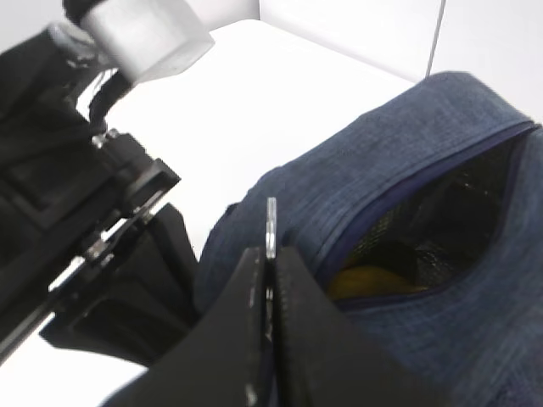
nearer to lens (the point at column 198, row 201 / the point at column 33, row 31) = point at column 198, row 201
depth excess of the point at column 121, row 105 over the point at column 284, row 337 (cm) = 53.5
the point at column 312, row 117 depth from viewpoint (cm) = 55.7
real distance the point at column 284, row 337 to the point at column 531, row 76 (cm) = 51.2
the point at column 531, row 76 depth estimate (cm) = 47.2
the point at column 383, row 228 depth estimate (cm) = 27.8
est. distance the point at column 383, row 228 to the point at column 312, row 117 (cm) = 30.4
